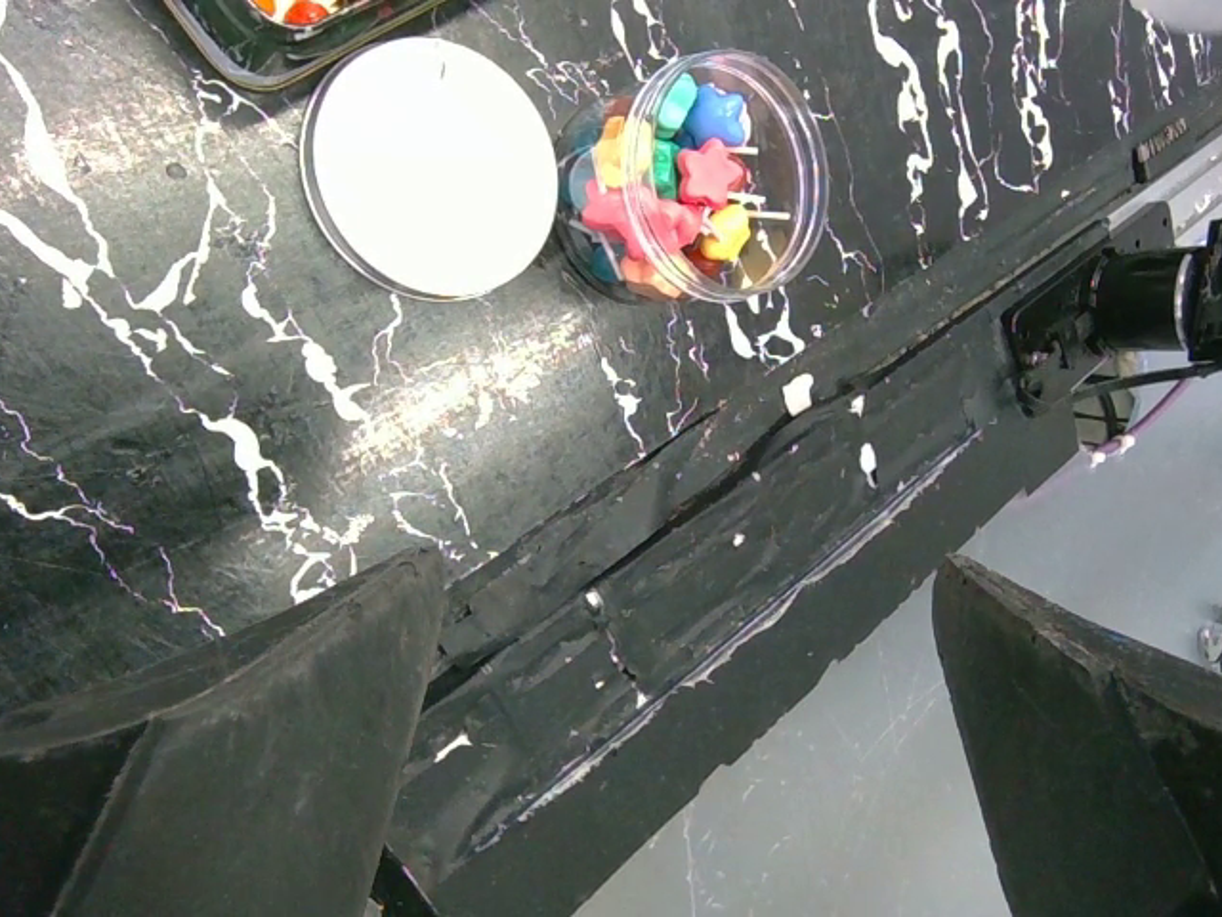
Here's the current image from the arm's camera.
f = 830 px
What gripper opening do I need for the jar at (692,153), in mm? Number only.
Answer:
97
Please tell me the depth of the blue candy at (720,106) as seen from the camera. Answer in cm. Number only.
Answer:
28.9
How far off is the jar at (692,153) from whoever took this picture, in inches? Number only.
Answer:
11.3
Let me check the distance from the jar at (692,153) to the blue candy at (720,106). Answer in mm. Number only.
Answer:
21
